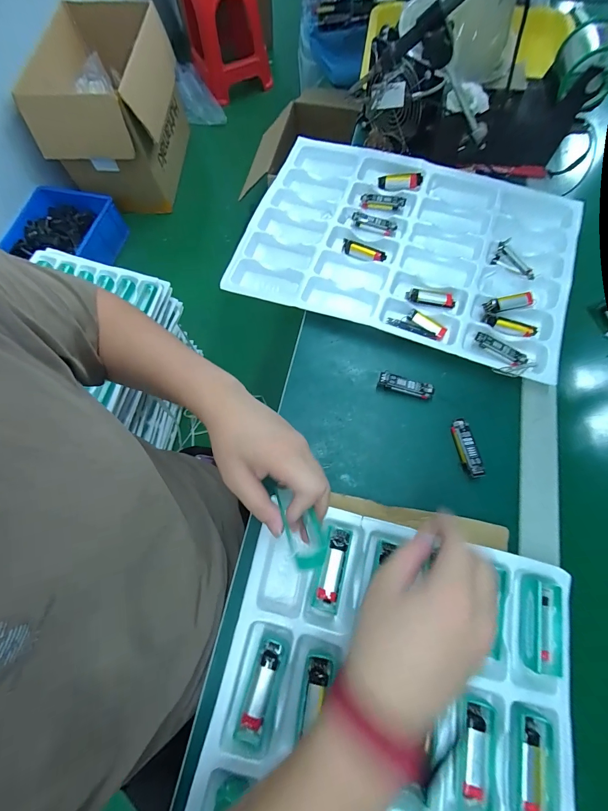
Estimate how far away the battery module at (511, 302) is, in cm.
44.1
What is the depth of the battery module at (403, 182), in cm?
52.0
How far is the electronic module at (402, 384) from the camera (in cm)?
41.9
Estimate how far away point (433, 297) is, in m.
0.454
